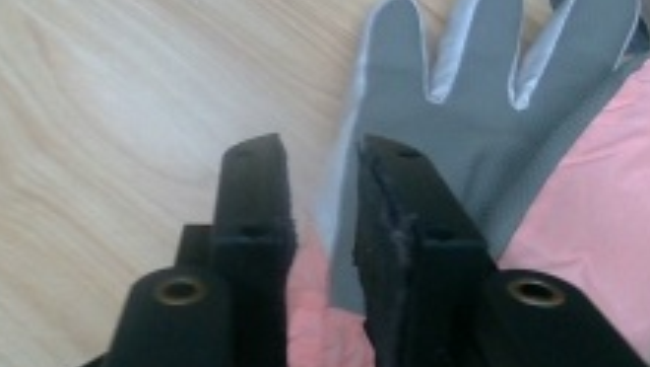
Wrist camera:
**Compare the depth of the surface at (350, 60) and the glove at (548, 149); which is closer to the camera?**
The glove at (548, 149) is closer.

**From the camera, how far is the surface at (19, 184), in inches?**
Depth: 8.2 in.

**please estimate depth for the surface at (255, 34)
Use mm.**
Roughly 243 mm from the viewpoint.

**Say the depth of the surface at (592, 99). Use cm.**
It's roughly 19.0 cm from the lens.

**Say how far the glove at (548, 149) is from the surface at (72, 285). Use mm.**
Close to 148 mm.

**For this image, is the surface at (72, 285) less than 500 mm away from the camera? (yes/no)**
Yes.

